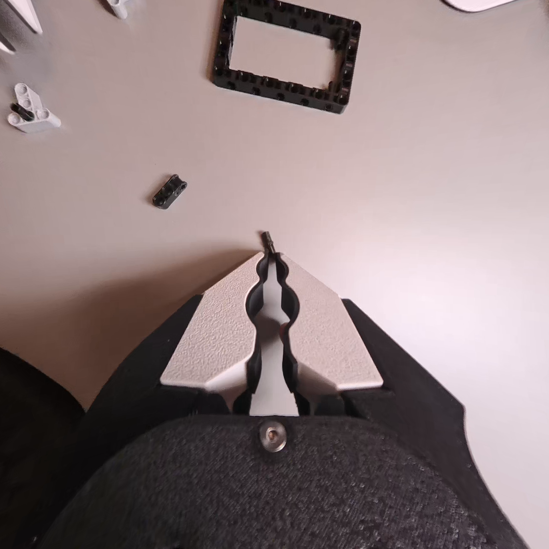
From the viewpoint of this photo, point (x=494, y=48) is 16.5 cm away.
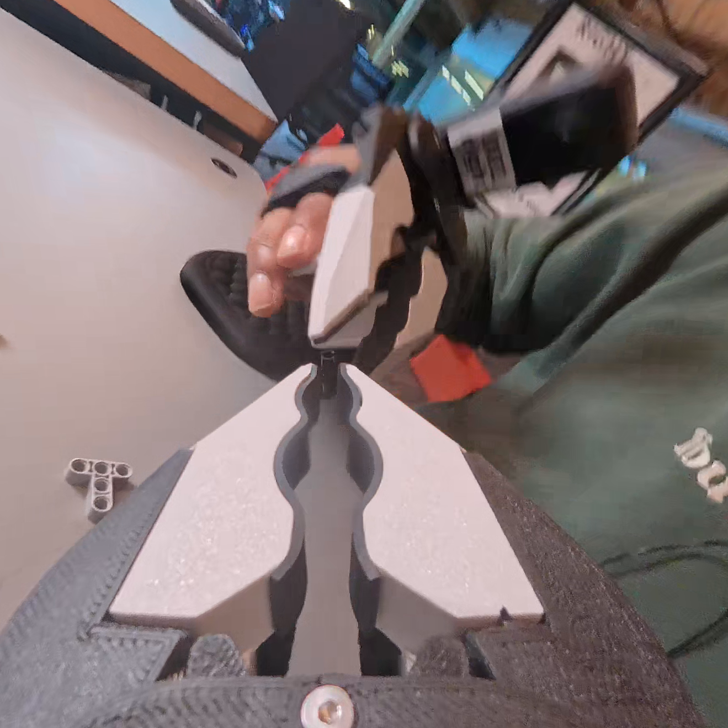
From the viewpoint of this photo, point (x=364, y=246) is 16.5 cm away.
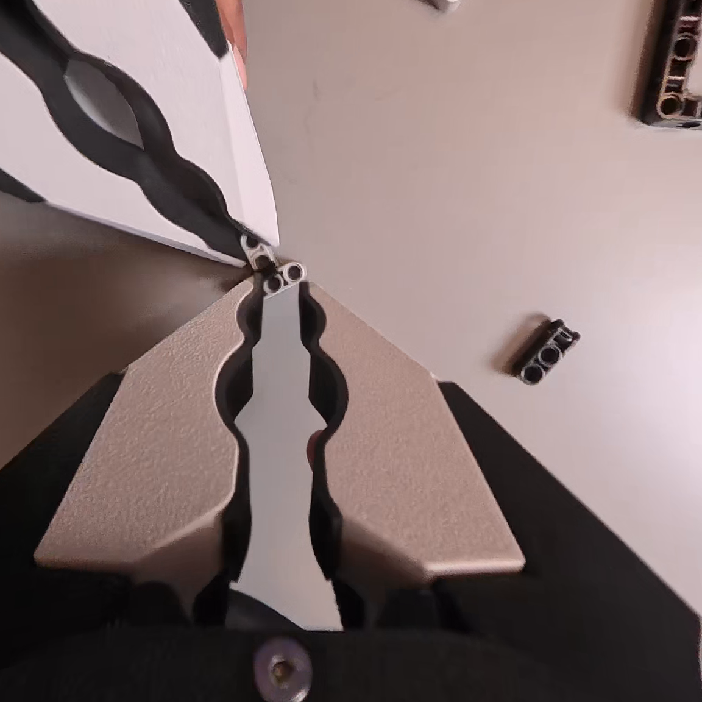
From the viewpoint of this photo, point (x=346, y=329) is 11.0 cm away.
